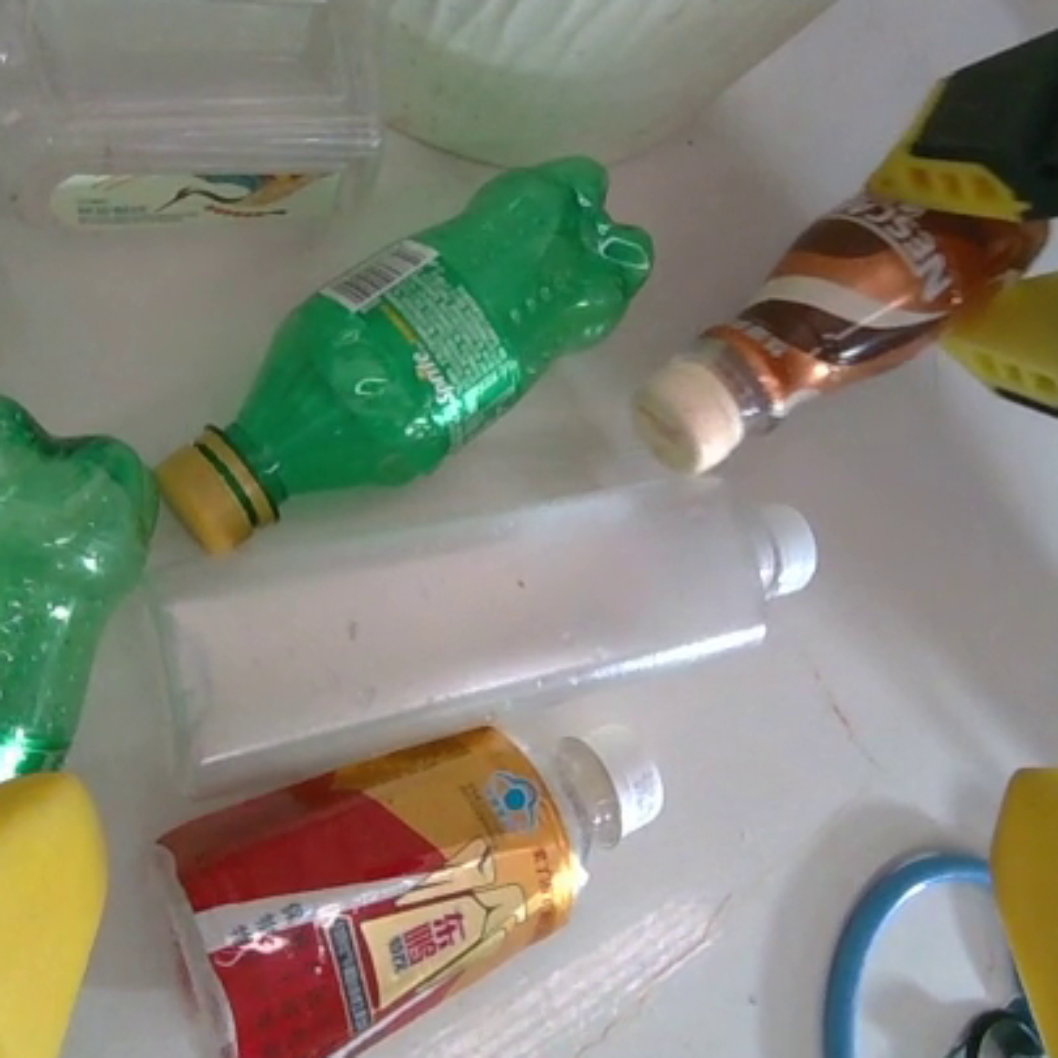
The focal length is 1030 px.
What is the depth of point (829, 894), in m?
0.351
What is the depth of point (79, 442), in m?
0.237
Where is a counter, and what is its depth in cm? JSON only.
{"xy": [999, 602], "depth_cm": 42.1}
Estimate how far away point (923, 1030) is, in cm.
35.2
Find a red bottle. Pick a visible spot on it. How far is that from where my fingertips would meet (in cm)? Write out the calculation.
Where the fingertips would meet: pixel (546, 824), depth ≈ 9.4 cm
Red bottle: pixel (385, 889), depth ≈ 23.4 cm
Forward = object depth - fingertip depth = 23.4 - 9.4 = 14.0 cm
Right of the fingertips ≈ -3.4 cm
Down from the fingertips ≈ 6.7 cm
Total distance = sqrt(forward^2 + right^2 + down^2) = sqrt(14.0^2 + (-3.4)^2 + 6.7^2) = 15.9 cm
